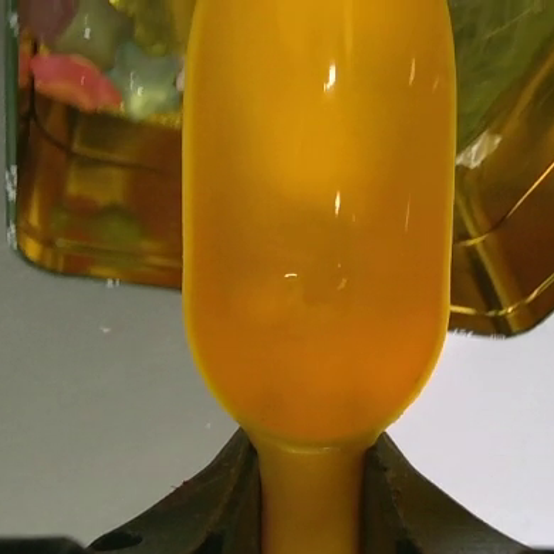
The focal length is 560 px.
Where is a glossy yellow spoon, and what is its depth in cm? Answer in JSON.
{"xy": [321, 100], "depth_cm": 10.2}
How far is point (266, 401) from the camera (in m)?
0.113
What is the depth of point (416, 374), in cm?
11.6
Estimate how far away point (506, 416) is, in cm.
53.6
